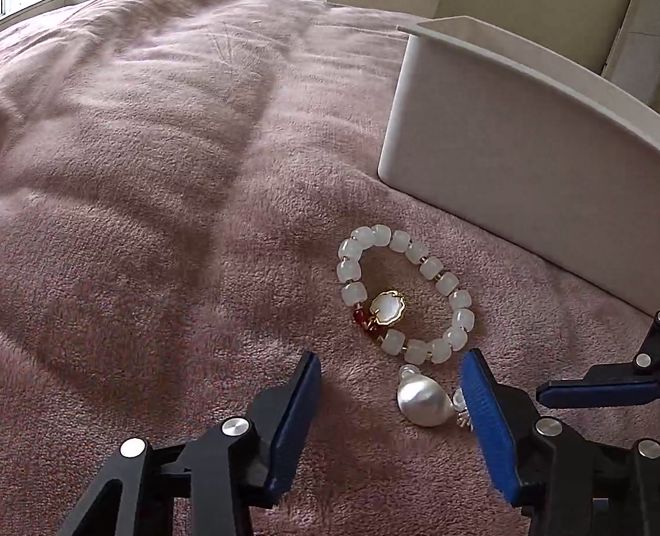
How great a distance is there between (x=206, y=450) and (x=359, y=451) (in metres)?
0.060

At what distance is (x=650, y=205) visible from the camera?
124 millimetres

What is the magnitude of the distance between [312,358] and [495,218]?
138 mm

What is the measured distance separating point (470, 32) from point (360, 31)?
0.254 m

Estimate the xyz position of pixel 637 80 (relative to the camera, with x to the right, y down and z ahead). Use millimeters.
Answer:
(1419, -928, 1053)

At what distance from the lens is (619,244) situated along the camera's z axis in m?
0.150

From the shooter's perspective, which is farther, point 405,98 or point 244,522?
point 405,98

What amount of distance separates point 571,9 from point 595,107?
58.90 inches

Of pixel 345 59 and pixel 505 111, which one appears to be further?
pixel 345 59

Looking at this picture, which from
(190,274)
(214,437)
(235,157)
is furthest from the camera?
(235,157)

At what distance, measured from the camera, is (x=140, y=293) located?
0.408ft

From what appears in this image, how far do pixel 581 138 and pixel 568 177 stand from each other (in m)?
0.023

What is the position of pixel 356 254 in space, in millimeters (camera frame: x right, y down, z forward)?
(12, -6, 160)

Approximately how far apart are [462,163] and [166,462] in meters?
0.182

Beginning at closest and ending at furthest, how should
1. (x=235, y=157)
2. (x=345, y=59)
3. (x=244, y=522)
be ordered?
(x=244, y=522), (x=235, y=157), (x=345, y=59)

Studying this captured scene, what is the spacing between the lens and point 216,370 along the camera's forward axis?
11.8 cm

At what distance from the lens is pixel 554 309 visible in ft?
0.525

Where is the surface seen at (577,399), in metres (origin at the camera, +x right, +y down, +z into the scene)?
(0.097, 0.054, 0.111)

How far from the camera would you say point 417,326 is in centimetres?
14.8

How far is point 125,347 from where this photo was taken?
11.1cm

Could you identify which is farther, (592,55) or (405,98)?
(592,55)

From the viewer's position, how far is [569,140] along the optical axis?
0.132 meters

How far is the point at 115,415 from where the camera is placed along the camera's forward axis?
9.6cm
